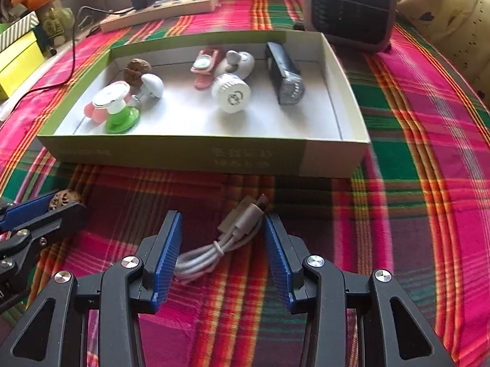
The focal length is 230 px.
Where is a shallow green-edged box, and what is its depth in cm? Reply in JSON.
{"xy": [319, 118], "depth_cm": 16.7}
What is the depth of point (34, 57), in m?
0.38
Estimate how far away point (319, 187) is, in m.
0.14
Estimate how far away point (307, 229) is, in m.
0.12
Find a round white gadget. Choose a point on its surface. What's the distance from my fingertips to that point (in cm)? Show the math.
Where the fingertips would meet: pixel (221, 223), depth ~ 12.9 cm
Round white gadget: pixel (231, 92), depth ~ 16.6 cm
Forward = object depth - fingertip depth = 16.6 - 12.9 = 3.7 cm
Right of the fingertips ~ 0.7 cm
Down from the fingertips ~ -8.5 cm
Straight-line distance = sqrt(forward**2 + right**2 + down**2) = sqrt(3.7**2 + 0.7**2 + (-8.5)**2) = 9.3 cm
